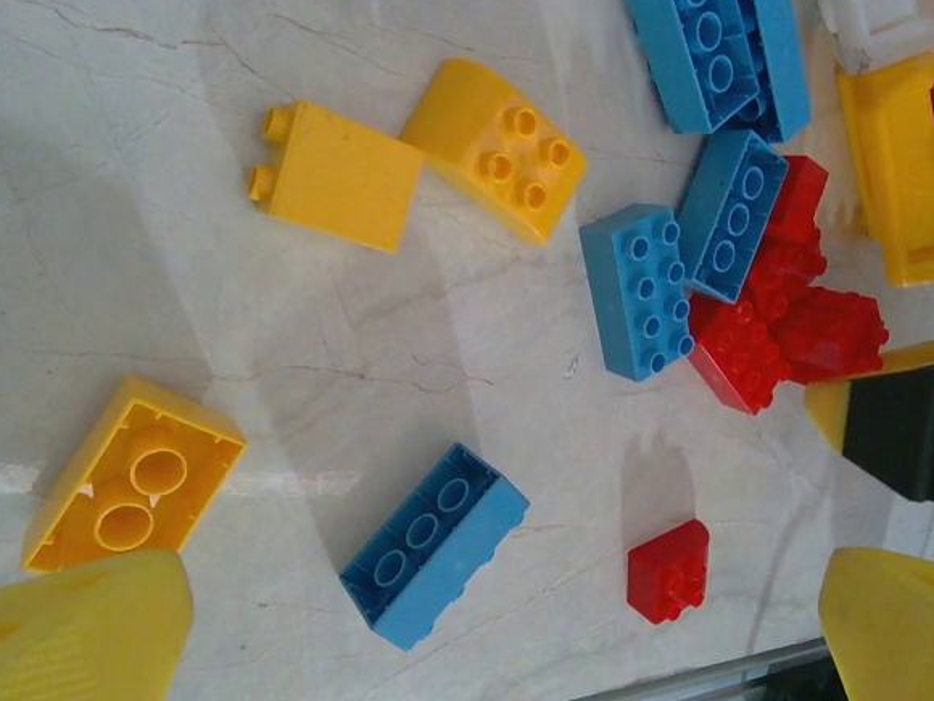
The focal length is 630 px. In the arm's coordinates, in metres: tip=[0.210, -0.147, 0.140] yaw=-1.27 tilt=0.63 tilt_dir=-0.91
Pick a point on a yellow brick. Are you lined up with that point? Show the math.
Yellow brick: pixel (342, 179)
Going straight down, the gripper lands at: (271, 377)
Error right in the picture ≈ 0.020 m
Error up in the picture ≈ 0.058 m
Picture right, in the arm's axes = (cos(yaw), sin(yaw)) = (cos(-1.27), sin(-1.27)) = (0.296, -0.955)
Picture up, in the arm's axes = (-sin(yaw), cos(yaw)) = (0.955, 0.296)
Move = error right · picture right + error up · picture up = 0.020 · (0.296, -0.955) + 0.058 · (0.955, 0.296) = (0.061, -0.002) m
New position = tip + move = (0.210, -0.147) + (0.061, -0.002) = (0.271, -0.149) m
Distance to move = √(0.061² + (-0.002)²) = 0.061 m
Lined up (within 0.02 m)? 0.061 ≥ 0.02, so no
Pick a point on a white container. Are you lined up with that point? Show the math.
White container: pixel (892, 8)
Going straight down, the gripper lands at: (271, 377)
Error right in the picture ≈ 0.236 m
Error up in the picture ≈ 0.124 m
Picture right, in the arm's axes = (cos(yaw), sin(yaw)) = (cos(-1.27), sin(-1.27)) = (0.296, -0.955)
Picture up, in the arm's axes = (-sin(yaw), cos(yaw)) = (0.955, 0.296)
Move = error right · picture right + error up · picture up = 0.236 · (0.296, -0.955) + 0.124 · (0.955, 0.296) = (0.188, -0.189) m
New position = tip + move = (0.210, -0.147) + (0.188, -0.189) = (0.398, -0.336) m
Distance to move = √(0.188² + (-0.189)²) = 0.267 m
Lined up (within 0.02 m)? 0.267 ≥ 0.02, so no
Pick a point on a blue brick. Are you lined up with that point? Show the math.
Blue brick: pixel (409, 572)
Going straight down, the gripper lands at: (271, 377)
Error right in the picture ≈ 0.034 m
Error up in the picture ≈ -0.070 m
Picture right, in the arm's axes = (cos(yaw), sin(yaw)) = (cos(-1.27), sin(-1.27)) = (0.296, -0.955)
Picture up, in the arm's axes = (-sin(yaw), cos(yaw)) = (0.955, 0.296)
Move = error right · picture right + error up · picture up = 0.034 · (0.296, -0.955) + (-0.070) · (0.955, 0.296) = (-0.057, -0.053) m
New position = tip + move = (0.210, -0.147) + (-0.057, -0.053) = (0.153, -0.200) m
Distance to move = √((-0.057)² + (-0.053)²) = 0.078 m
Lined up (within 0.02 m)? 0.078 ≥ 0.02, so no
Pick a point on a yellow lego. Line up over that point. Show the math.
Yellow lego: pixel (482, 134)
Going straight down, the gripper lands at: (271, 377)
Error right in the picture ≈ 0.062 m
Error up in the picture ≈ 0.071 m
Picture right, in the arm's axes = (cos(yaw), sin(yaw)) = (cos(-1.27), sin(-1.27)) = (0.296, -0.955)
Picture up, in the arm's axes = (-sin(yaw), cos(yaw)) = (0.955, 0.296)
Move = error right · picture right + error up · picture up = 0.062 · (0.296, -0.955) + 0.071 · (0.955, 0.296) = (0.086, -0.038) m
New position = tip + move = (0.210, -0.147) + (0.086, -0.038) = (0.296, -0.185) m
Distance to move = √(0.086² + (-0.038)²) = 0.094 m
Lined up to begin with (within 0.02 m)? 0.094 ≥ 0.02, so no
